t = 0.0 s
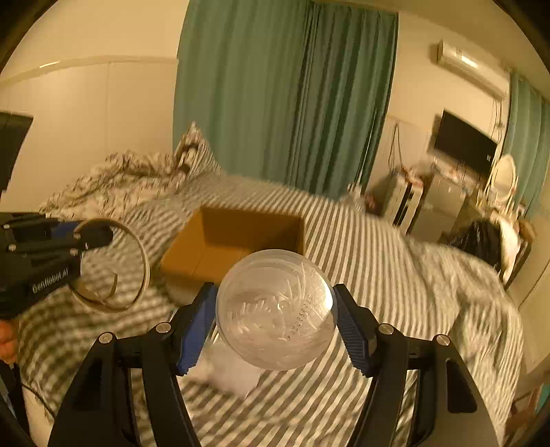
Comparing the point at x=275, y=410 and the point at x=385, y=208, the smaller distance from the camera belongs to the point at x=275, y=410.
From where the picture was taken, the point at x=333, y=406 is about 213 mm away.
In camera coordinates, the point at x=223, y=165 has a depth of 1319 mm.
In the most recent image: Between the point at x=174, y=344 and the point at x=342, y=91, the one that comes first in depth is the point at x=174, y=344.
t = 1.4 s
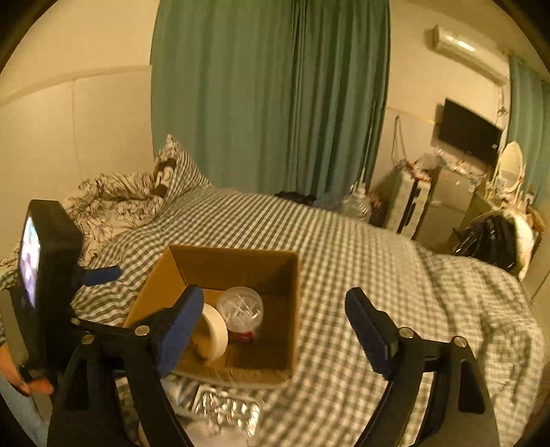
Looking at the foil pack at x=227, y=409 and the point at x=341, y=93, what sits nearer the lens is the foil pack at x=227, y=409.
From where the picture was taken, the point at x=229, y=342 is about 298 mm away.
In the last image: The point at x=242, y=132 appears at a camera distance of 1341 mm.
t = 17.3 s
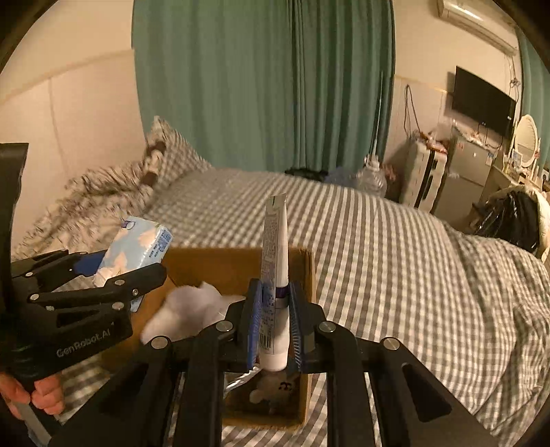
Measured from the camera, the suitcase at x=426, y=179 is 1278 mm away.
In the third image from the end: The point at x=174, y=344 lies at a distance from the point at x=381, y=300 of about 423 mm.
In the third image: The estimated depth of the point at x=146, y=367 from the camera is 51 mm.
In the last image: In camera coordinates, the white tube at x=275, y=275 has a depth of 114 mm.
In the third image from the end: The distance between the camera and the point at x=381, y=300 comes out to 384 mm.
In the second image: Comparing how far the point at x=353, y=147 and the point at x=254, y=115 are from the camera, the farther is the point at x=353, y=147.
